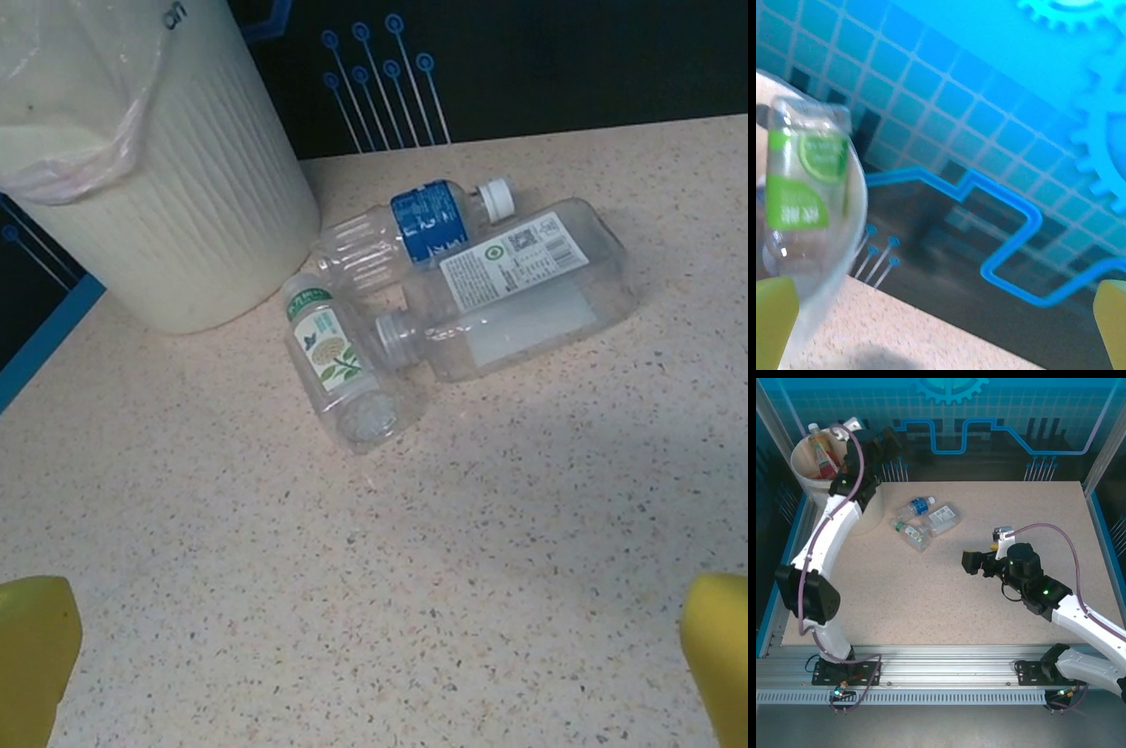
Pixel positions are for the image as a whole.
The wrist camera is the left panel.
Question: Quick sanity check: is the bin at (203,203) closer than 0.2 m to the end effector tips? Write 1 for yes and 0 for no.
Answer: 0

